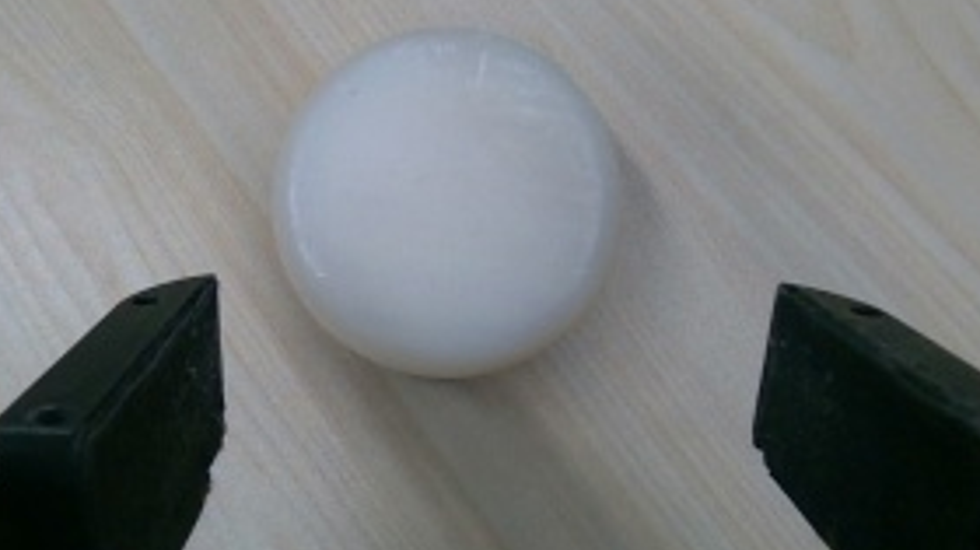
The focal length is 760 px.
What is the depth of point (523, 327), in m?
0.134
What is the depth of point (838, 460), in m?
0.083
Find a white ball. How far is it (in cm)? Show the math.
Location: (446, 215)
Edges: (446, 33), (446, 376)
Size in pixels = 376 − 33 = 343 px
Real size ≈ 6.3 cm
Distance = focal length × real size ÷ size in pixels = 760 × 6.3 ÷ 343 = 14.0 cm
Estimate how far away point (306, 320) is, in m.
0.167
